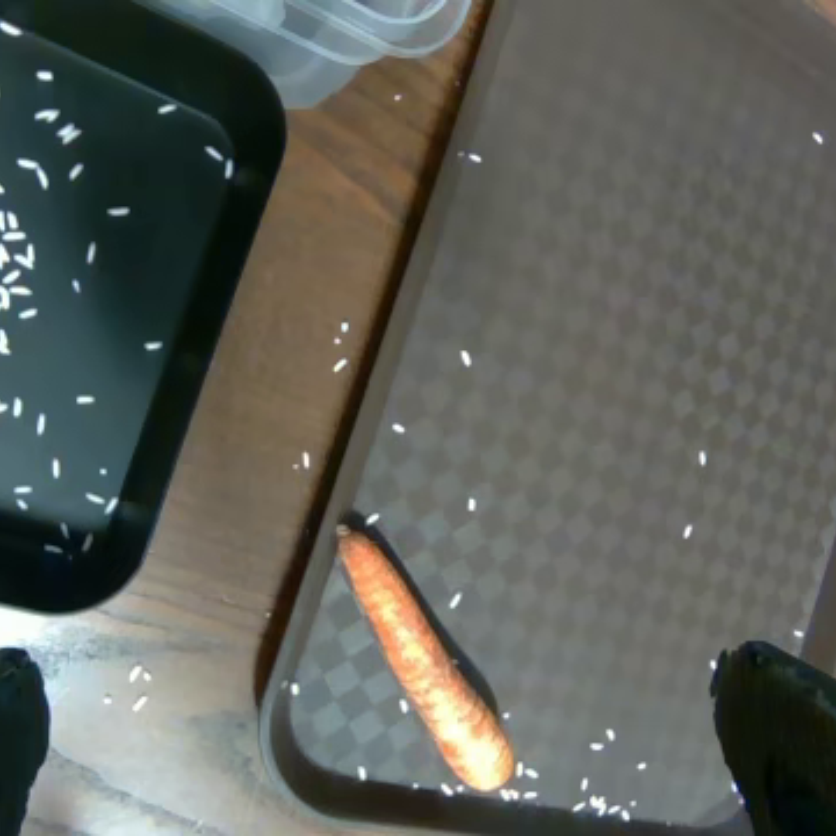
Imagine someone sliding the brown tray at pixel (686,258) over to the carrot. Right or left, in the image?
=> left
In the wrist camera's frame, what's the left/right, up/down and forward/back translation from the black tray at pixel (133,61) to the carrot at pixel (453,711)?
=> 11.3 cm right, then 23.7 cm down, then 4.5 cm forward
Is the carrot more than 0.9 cm in width?
=> yes
Going by the picture alone, is the black tray at pixel (133,61) up or down from the brown tray at pixel (686,258)? One word.
=> up
